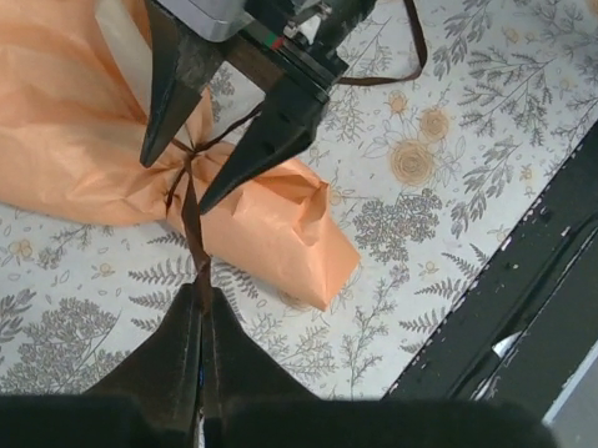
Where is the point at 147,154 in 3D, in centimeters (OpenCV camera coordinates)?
(-8.8, -4.1, 30.4)

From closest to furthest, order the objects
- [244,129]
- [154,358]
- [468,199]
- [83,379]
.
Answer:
[154,358], [83,379], [244,129], [468,199]

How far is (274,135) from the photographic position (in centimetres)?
25.7

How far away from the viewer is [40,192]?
35.7cm

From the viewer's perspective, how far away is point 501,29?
53.0 cm

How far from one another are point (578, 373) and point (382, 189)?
236mm

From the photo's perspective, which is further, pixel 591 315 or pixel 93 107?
pixel 591 315

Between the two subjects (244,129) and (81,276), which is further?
(244,129)

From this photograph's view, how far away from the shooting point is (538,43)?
21.25 inches

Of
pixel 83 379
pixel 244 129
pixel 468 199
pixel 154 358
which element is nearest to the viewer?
pixel 154 358

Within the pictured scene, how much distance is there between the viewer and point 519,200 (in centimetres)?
51.6

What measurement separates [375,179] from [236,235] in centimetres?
15.4

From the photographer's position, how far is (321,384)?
1.470 feet

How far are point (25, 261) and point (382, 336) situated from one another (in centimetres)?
29.8

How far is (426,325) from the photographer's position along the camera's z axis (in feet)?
1.571

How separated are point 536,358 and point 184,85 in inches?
15.46

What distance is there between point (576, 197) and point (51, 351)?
1.561 feet

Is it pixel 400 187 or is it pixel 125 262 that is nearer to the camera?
pixel 125 262

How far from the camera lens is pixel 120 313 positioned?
0.408m

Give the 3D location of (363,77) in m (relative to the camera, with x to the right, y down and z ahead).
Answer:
(0.055, -0.128, 0.487)

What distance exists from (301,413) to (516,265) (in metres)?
0.510

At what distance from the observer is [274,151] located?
26.7cm

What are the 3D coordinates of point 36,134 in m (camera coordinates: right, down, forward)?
(-0.179, -0.062, 0.343)
